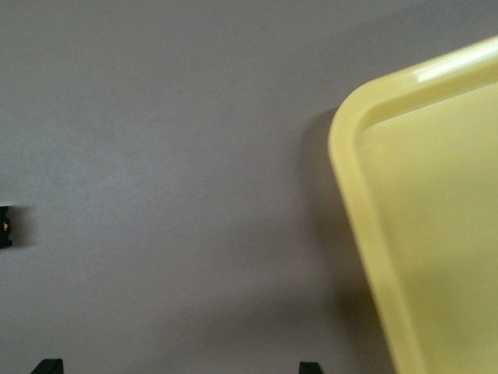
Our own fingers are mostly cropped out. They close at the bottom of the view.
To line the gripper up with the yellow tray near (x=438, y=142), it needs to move 16.0 centimetres right.
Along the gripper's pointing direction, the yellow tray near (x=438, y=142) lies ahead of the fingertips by 11.1 centimetres.
